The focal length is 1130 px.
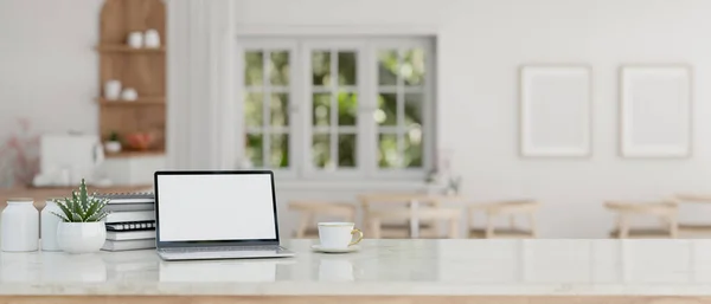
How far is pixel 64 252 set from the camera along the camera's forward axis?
3.38m

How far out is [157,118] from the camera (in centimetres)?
962

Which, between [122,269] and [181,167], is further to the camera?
[181,167]

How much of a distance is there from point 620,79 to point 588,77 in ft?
0.91

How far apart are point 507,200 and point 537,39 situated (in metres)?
1.42

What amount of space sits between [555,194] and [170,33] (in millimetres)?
3597

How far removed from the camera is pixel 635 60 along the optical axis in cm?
978

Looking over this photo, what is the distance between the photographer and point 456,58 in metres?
9.77

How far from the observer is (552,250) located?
3.43 m

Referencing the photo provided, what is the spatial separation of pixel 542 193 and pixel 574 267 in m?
6.87

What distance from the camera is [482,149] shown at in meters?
9.82

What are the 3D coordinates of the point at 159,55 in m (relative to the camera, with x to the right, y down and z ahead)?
(-1.67, -0.83, 9.57)

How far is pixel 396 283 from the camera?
2744 millimetres

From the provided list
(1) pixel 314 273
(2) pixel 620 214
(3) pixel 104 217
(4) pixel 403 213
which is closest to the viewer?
(1) pixel 314 273

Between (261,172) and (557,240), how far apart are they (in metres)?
0.99

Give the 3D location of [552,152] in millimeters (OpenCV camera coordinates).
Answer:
(1721, 0, 9820)

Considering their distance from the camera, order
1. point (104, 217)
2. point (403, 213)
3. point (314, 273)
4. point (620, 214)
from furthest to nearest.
point (620, 214) → point (403, 213) → point (104, 217) → point (314, 273)

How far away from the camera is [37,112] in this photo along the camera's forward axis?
9617 millimetres

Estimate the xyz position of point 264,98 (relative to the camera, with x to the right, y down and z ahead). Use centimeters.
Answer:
(-81, -48, 1008)

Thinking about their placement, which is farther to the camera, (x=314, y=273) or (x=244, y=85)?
(x=244, y=85)

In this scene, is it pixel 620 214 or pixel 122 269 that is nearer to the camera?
pixel 122 269

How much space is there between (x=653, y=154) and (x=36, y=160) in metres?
5.31

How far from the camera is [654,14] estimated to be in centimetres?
976
